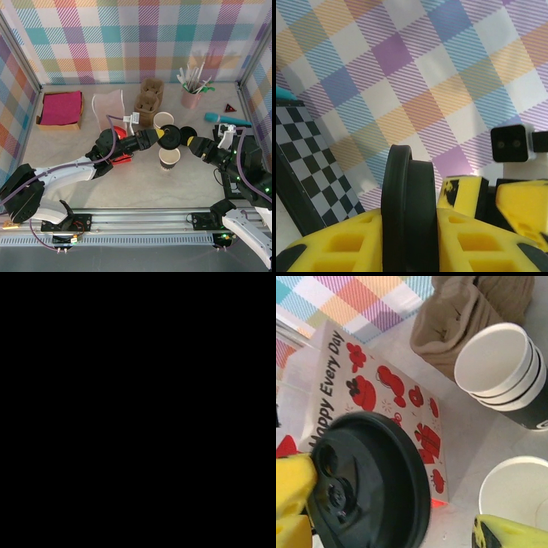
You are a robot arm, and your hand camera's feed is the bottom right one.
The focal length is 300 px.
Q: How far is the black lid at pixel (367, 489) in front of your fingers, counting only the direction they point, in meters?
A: 0.047 meters
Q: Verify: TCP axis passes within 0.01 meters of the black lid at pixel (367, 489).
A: nope
